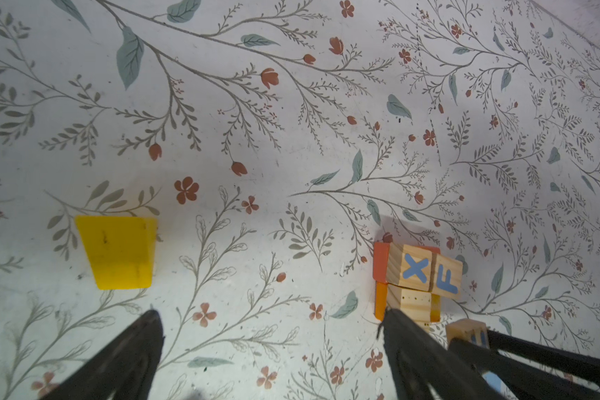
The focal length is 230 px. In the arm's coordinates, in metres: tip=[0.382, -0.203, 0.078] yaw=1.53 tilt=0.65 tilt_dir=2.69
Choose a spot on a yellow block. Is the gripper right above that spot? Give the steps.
Yellow block: at (117, 252)
Going straight down, the gripper lands at: (241, 279)
Error right in the picture ≈ -0.071 m
Error up in the picture ≈ 0.023 m
Picture right, in the arm's axes = (cos(yaw), sin(yaw)) = (cos(1.53), sin(1.53)) = (0.041, 0.999)
Picture up, in the arm's axes = (-sin(yaw), cos(yaw)) = (-0.999, 0.041)
Move = error right * picture right + error up * picture up = -0.071 * (0.041, 0.999) + 0.023 * (-0.999, 0.041) = (-0.026, -0.070) m
New position = tip + move = (0.382, -0.203) + (-0.026, -0.070) = (0.356, -0.273) m
Distance to move = sqrt((-0.026)^2 + (-0.070)^2) = 0.075 m
Lined up (within 0.02 m)? 0.075 >= 0.02, so no
